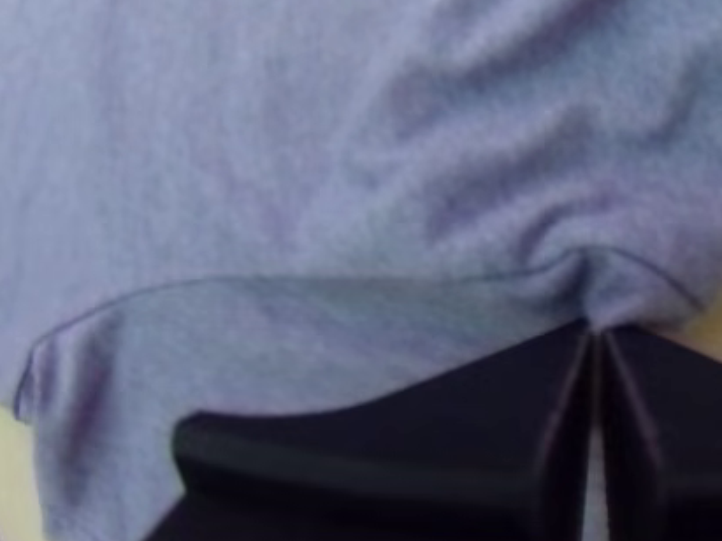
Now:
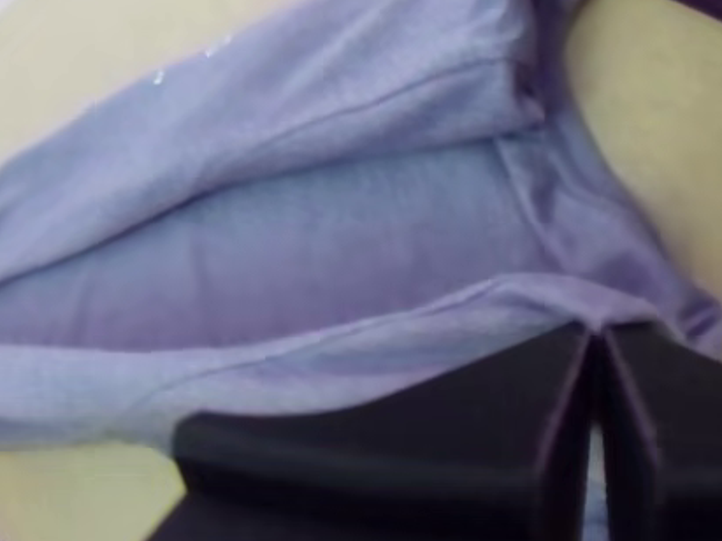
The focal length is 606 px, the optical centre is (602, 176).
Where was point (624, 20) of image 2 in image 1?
out of view
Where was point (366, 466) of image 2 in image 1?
on the gripper
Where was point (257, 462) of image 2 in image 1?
on the gripper
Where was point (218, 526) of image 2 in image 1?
on the gripper
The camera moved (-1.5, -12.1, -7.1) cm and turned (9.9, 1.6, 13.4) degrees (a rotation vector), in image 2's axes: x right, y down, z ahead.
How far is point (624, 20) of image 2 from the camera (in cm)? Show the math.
Same point in image 1: out of view, so can't triangulate
Depth: about 25.3 cm
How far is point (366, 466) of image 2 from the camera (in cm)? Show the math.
Same point in image 1: it moves with the camera, so can't triangulate
Depth: about 3.8 cm
